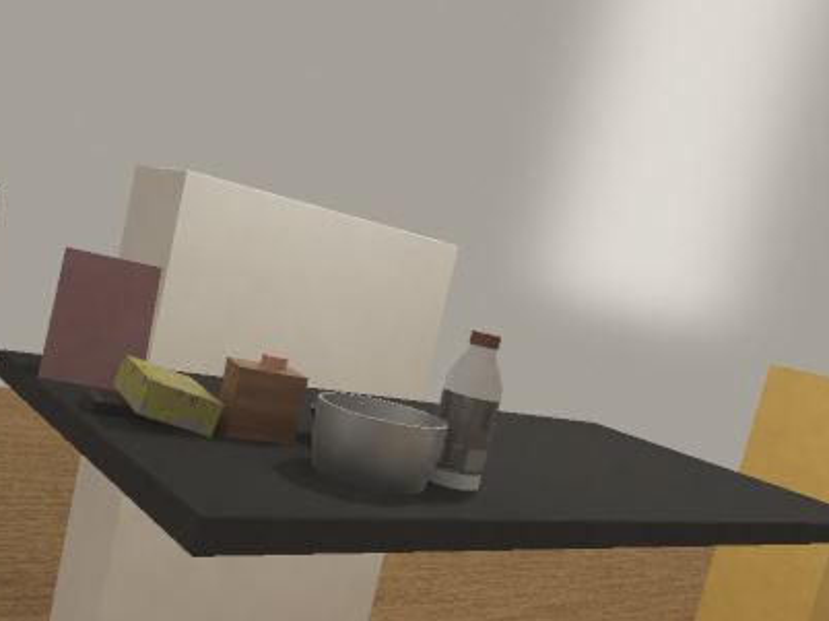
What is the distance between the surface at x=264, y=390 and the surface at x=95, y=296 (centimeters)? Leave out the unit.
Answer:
25
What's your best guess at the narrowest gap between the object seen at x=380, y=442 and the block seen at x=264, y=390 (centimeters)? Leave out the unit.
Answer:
3
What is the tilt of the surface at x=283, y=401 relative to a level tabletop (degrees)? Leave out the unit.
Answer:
90
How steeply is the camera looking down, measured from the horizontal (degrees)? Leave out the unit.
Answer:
2
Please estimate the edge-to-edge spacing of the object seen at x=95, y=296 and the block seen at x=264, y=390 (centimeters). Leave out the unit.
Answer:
11
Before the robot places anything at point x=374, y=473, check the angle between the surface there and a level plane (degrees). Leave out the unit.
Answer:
78
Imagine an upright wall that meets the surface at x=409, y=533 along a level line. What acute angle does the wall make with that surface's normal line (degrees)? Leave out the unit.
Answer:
90
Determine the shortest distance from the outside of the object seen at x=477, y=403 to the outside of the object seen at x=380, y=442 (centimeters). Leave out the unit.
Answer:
1
